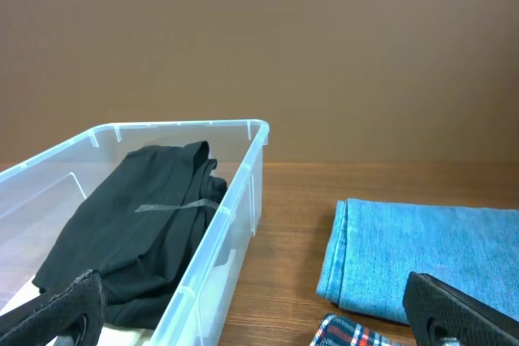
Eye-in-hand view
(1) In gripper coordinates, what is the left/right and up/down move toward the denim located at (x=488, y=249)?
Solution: The sideways and vertical offset from the gripper's axis to the denim located at (x=488, y=249) is 21.9 cm to the right and 12.2 cm down.
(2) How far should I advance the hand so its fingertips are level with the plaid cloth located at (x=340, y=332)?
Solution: It's 9.5 cm.
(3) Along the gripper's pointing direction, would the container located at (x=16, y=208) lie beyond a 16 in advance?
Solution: nope
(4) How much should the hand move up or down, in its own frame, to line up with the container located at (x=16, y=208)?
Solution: In gripper coordinates, the vertical correction needed to align with the container located at (x=16, y=208) is 10.8 cm down.
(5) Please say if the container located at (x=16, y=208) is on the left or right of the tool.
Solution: Easy: left.
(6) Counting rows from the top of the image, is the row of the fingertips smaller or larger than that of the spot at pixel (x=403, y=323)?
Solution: The row number is smaller for the fingertips.
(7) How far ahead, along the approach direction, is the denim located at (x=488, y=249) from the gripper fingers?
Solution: About 17.2 cm.
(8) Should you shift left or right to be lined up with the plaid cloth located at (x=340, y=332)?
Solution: Confirmed: right.
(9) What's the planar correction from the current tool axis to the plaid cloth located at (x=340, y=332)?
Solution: Move the gripper 6.0 cm to the right and 14.1 cm down.
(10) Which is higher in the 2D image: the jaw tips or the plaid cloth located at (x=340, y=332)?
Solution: In the 2D image, the jaw tips appear higher than the plaid cloth located at (x=340, y=332).
